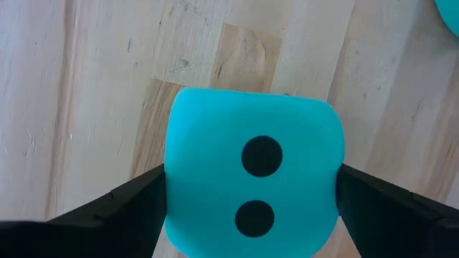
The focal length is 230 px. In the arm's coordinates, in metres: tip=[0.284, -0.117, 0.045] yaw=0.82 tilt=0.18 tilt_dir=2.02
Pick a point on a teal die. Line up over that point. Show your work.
Teal die: pixel (254, 156)
Going straight down, the gripper lands at: (253, 171)
Error right in the image ≈ -0.002 m
Error up in the image ≈ 0.012 m
Image right, in the arm's axes = (cos(yaw), sin(yaw)) = (cos(0.82), sin(0.82)) = (0.682, 0.731)
Image up, in the arm's axes = (-sin(yaw), cos(yaw)) = (-0.731, 0.682)
Move = error right × image right + error up × image up = -0.002 × (0.682, 0.731) + 0.012 × (-0.731, 0.682) = (-0.010, 0.007) m
New position = tip + move = (0.284, -0.117) + (-0.010, 0.007) = (0.274, -0.110) m
Length of the move = √((-0.010)² + 0.007²) = 0.012 m
Lined up already (within 0.02 m)? 0.012 < 0.02, so yes
